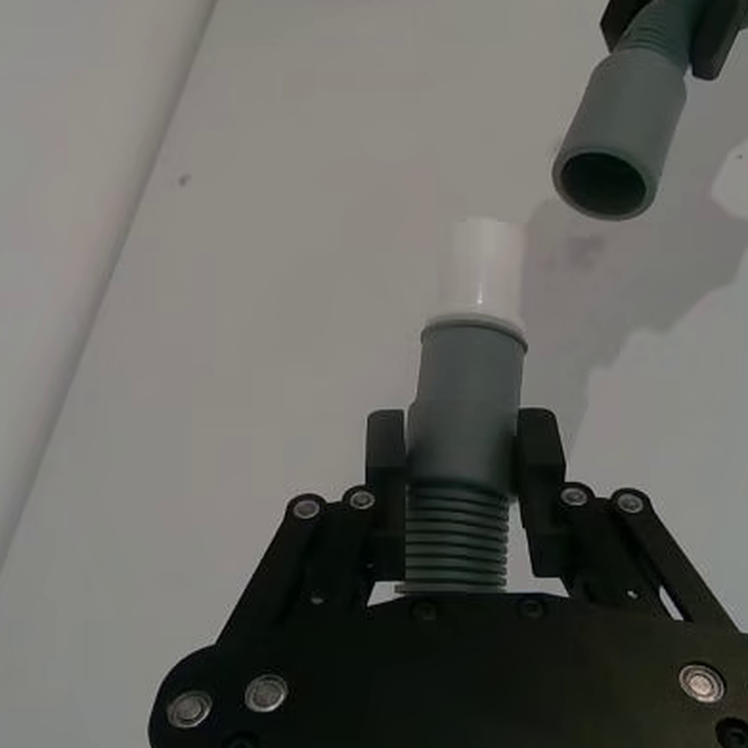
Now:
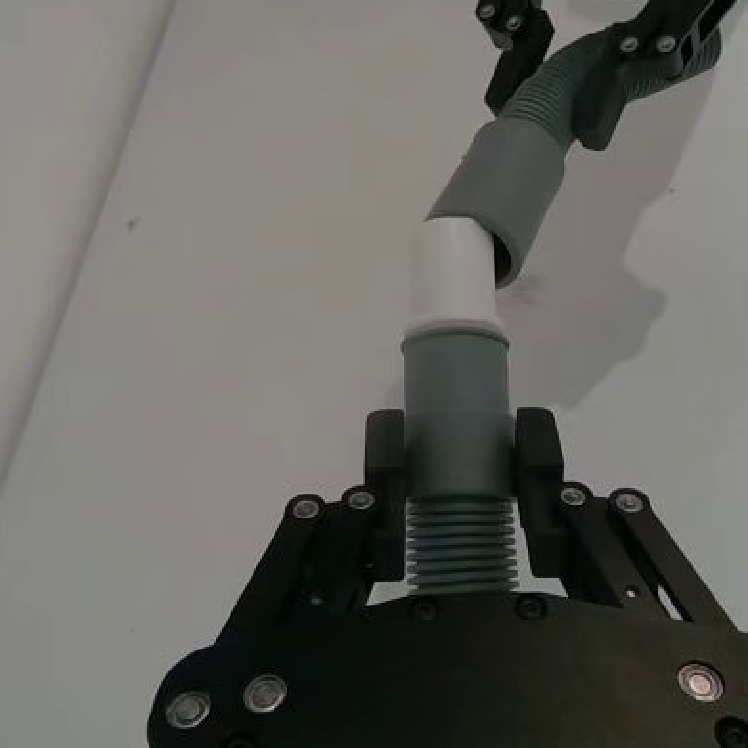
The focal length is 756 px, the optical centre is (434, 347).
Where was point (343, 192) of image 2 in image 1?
[400, 154]
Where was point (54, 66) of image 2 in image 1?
[113, 23]
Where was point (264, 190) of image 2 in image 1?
[320, 151]
